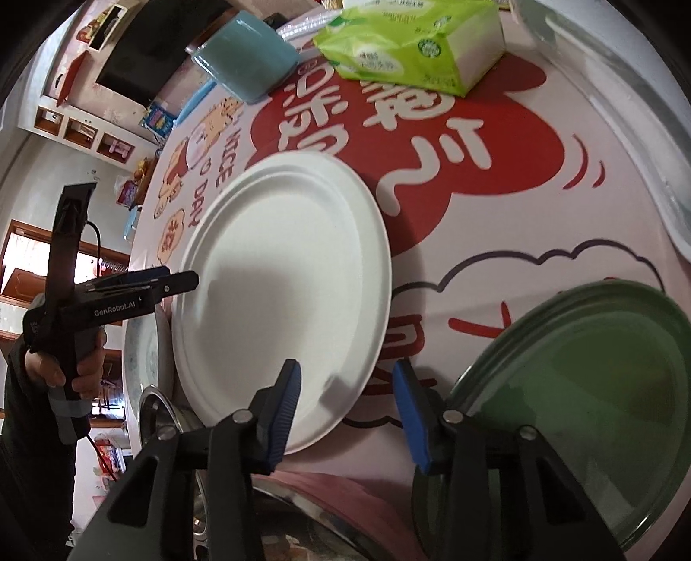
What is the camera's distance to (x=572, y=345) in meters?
0.083

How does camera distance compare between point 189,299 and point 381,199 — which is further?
point 189,299

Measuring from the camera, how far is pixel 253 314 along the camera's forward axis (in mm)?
186

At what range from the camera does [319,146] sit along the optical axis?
0.190 metres

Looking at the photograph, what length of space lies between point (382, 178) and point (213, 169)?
0.249 m

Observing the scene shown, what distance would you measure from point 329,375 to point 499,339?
89 mm

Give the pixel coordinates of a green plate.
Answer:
[595,383]

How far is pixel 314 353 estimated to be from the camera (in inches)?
6.03

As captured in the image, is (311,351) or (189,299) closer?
(311,351)

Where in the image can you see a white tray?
[626, 108]

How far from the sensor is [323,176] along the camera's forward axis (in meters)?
0.154

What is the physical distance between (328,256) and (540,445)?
144 millimetres

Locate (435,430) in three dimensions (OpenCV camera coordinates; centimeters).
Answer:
(2.8, 4.1, 7.2)

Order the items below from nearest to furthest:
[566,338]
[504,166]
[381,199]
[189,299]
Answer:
1. [566,338]
2. [504,166]
3. [381,199]
4. [189,299]

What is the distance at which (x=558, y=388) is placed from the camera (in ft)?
0.278

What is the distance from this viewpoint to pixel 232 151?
267mm

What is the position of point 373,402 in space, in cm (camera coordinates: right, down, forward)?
(1.4, 5.7, 13.5)

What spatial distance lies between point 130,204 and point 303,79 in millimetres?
2468

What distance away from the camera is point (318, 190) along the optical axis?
16.5cm

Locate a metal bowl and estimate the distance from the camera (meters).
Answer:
(172, 414), 0.150 meters
